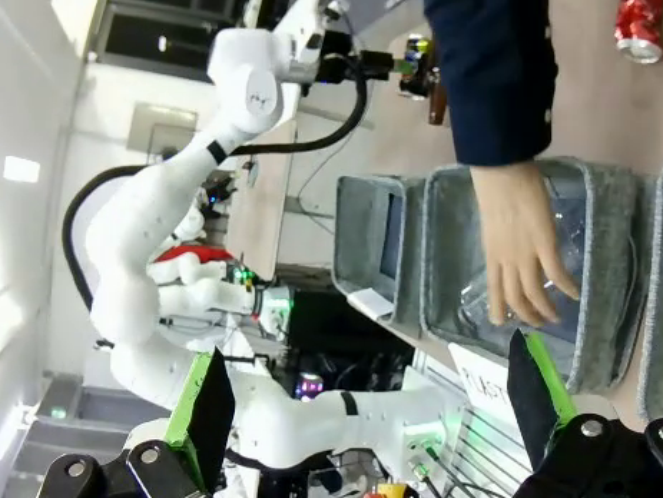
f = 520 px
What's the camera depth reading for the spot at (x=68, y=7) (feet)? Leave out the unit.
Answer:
14.7
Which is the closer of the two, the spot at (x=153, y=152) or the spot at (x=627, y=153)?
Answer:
spot at (x=627, y=153)
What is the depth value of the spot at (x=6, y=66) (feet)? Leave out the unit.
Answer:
10.2
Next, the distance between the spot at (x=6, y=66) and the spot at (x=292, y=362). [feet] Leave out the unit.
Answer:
9.7
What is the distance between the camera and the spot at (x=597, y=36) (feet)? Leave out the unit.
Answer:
1.7
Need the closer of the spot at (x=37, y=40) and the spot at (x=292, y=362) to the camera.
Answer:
spot at (x=292, y=362)
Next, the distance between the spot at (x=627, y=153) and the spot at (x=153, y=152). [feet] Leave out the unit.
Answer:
18.3
